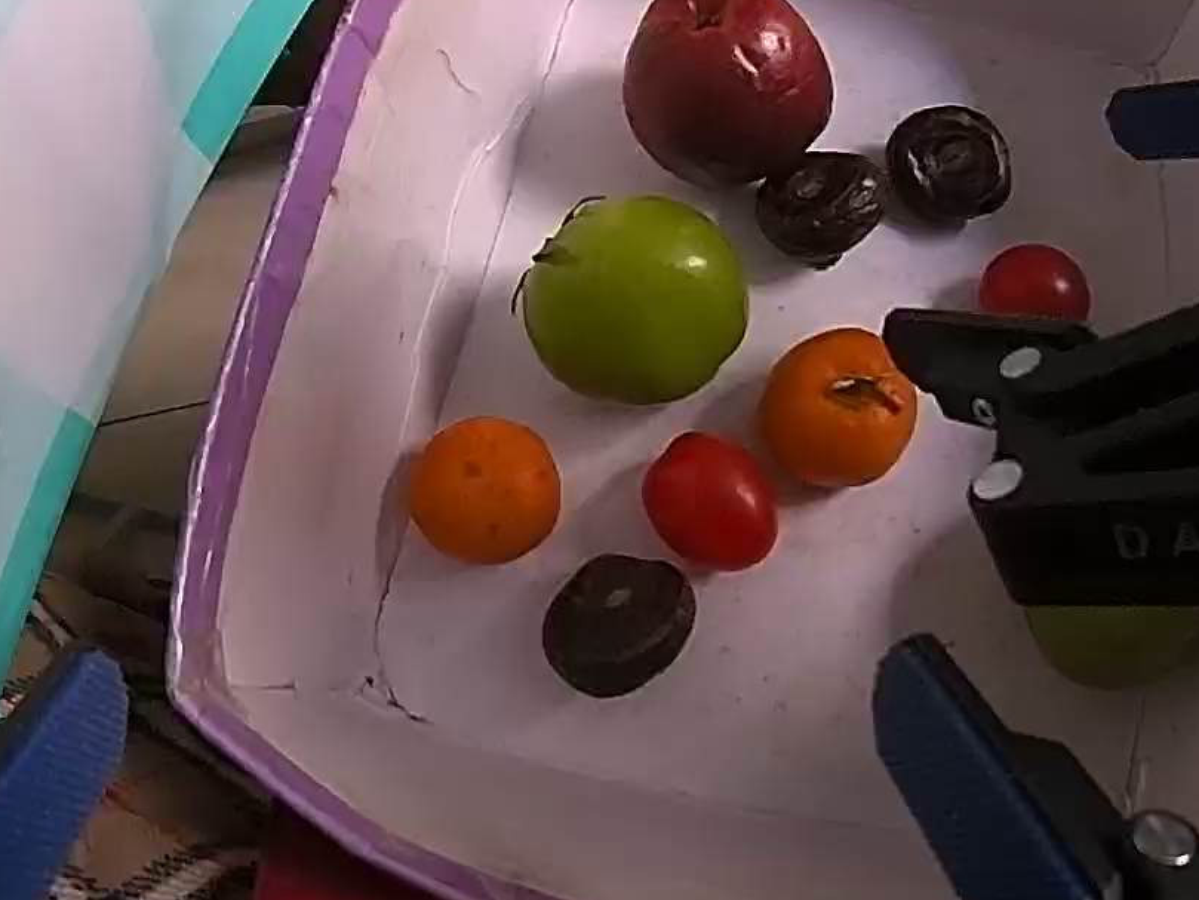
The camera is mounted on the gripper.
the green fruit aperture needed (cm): 6
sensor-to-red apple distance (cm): 24
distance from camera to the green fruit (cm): 23
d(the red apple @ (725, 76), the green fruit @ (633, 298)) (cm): 7
